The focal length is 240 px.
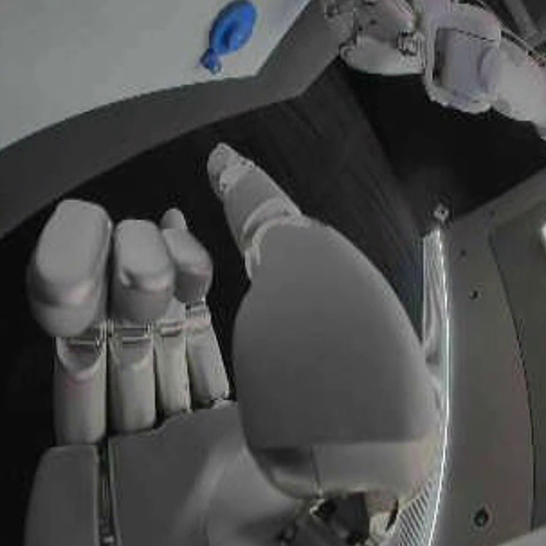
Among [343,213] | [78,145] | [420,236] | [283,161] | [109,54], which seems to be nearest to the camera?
[109,54]

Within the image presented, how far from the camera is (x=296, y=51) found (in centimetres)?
42.0

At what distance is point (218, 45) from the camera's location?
0.694 feet

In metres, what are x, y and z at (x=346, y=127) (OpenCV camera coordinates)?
(0.660, -0.985, 1.908)

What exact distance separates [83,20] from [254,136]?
3.365ft

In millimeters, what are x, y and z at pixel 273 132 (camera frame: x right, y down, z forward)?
(13, -567, 1151)

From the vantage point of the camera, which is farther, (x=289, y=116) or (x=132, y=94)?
(x=289, y=116)

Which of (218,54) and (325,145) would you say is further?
(325,145)

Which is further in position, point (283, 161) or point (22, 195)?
point (283, 161)

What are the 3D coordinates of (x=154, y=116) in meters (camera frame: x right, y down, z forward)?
(-0.149, -0.164, 0.261)

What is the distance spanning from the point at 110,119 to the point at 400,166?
3.086 meters

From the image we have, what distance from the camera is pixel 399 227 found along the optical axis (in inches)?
84.54

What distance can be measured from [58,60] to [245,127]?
101.3 centimetres

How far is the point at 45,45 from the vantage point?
79 mm

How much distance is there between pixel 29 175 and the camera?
0.147 metres

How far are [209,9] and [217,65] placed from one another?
60 millimetres

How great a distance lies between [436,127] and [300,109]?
1856 mm

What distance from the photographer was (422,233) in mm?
2823

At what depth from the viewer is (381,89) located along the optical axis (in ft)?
7.579

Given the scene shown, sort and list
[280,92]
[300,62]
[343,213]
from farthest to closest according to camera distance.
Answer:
1. [343,213]
2. [280,92]
3. [300,62]

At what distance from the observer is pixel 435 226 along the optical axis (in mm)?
2708

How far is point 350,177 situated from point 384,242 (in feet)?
1.590

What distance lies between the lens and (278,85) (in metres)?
0.527
